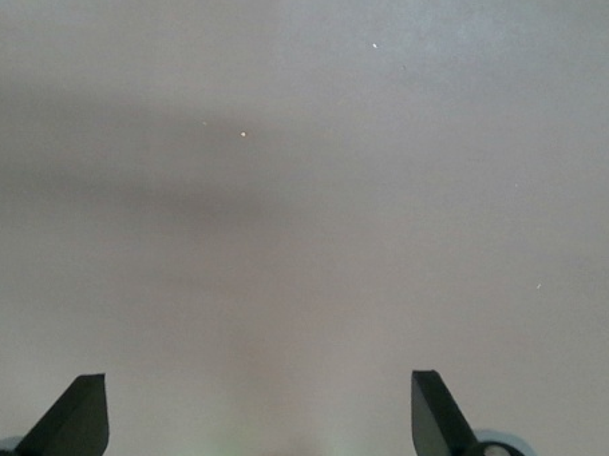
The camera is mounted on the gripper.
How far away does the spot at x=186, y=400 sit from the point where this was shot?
The spot at x=186, y=400 sits about 69.4cm away.
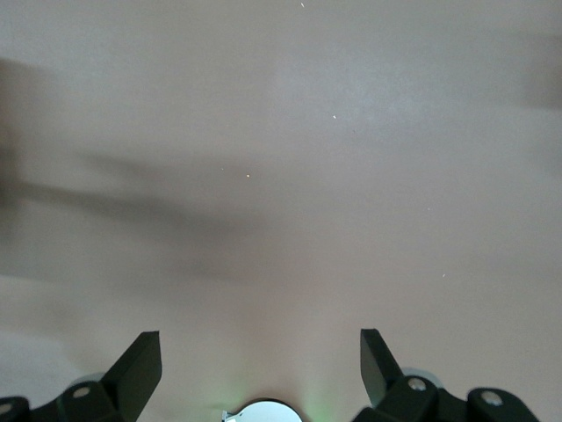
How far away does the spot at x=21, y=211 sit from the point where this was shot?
The spot at x=21, y=211 sits about 62.2cm away.
